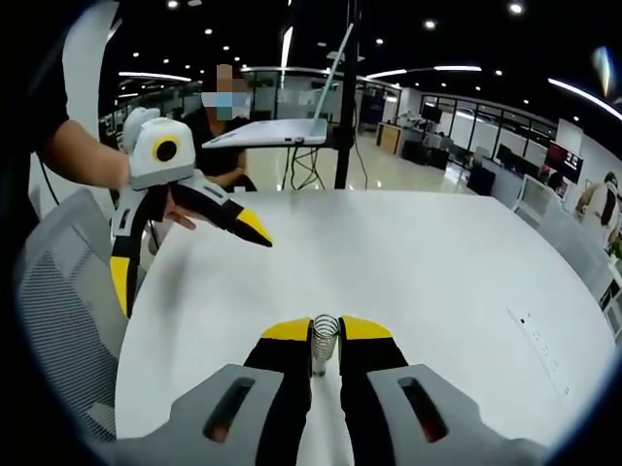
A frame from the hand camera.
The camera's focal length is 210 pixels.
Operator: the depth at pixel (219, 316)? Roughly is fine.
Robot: 21 cm
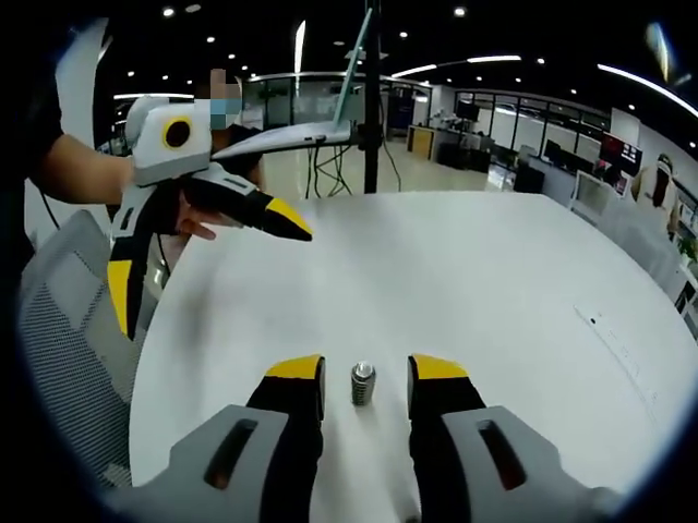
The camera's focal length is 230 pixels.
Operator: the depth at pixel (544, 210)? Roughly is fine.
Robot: 58 cm
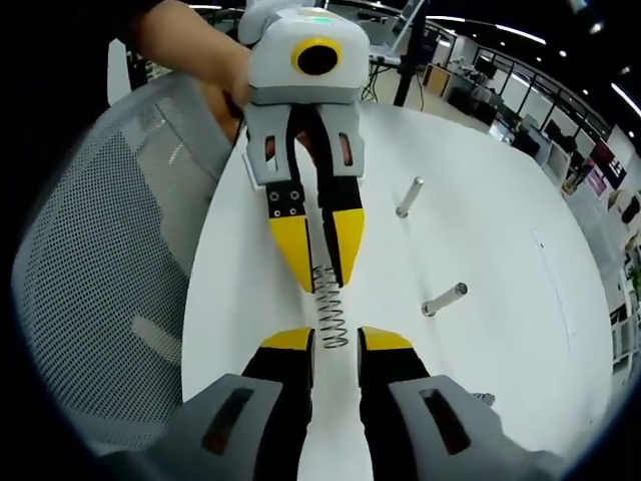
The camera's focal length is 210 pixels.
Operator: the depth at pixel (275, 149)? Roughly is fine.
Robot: 12 cm
